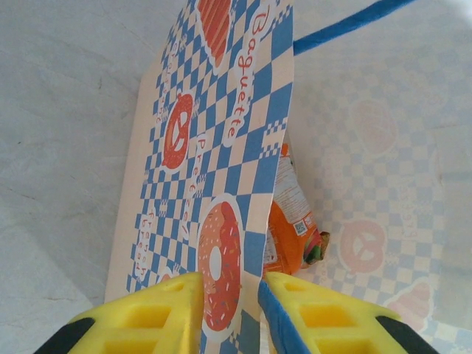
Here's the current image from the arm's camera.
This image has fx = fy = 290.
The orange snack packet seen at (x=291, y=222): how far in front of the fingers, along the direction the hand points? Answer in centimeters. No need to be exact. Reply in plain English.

16 cm or so.

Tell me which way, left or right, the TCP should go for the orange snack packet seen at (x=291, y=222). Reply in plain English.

Looks like right.

